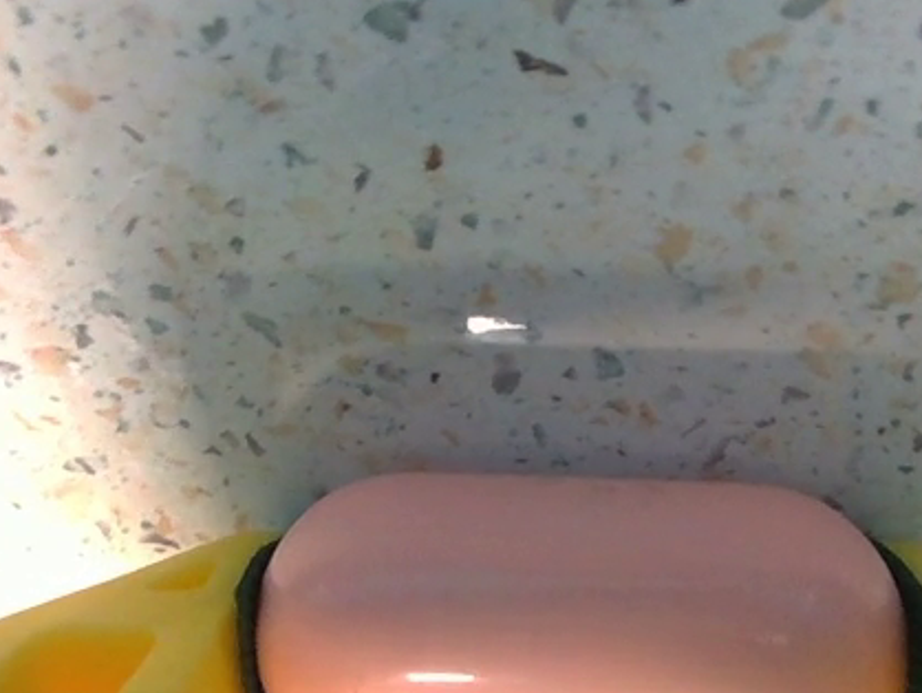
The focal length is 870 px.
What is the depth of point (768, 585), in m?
0.073
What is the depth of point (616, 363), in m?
0.081
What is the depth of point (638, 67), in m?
0.068
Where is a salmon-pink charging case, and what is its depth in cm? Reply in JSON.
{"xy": [459, 627], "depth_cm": 7.2}
